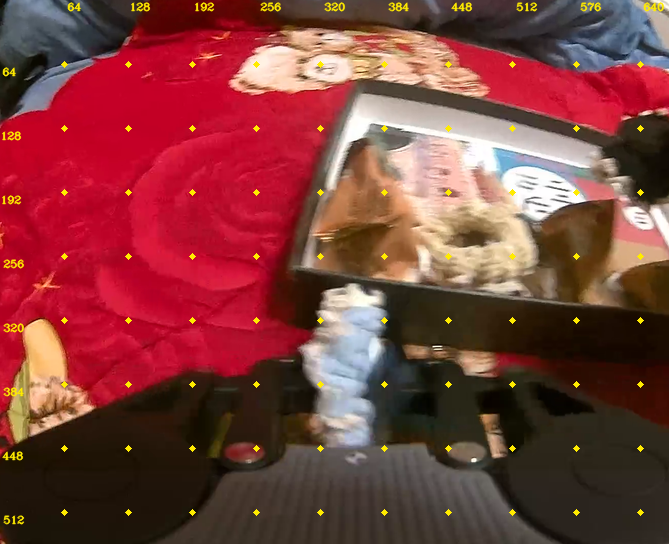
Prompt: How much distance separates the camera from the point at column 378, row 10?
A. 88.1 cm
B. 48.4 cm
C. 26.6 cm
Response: B

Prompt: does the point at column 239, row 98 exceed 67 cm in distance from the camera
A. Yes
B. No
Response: B

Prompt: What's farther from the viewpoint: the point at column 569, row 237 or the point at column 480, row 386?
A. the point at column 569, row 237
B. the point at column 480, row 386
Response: A

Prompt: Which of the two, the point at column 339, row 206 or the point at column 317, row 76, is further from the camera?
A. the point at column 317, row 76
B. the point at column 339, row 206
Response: A

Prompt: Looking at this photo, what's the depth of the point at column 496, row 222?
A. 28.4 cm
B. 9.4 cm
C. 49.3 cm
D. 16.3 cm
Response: D

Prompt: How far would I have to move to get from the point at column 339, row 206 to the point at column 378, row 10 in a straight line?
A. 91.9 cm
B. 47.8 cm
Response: B

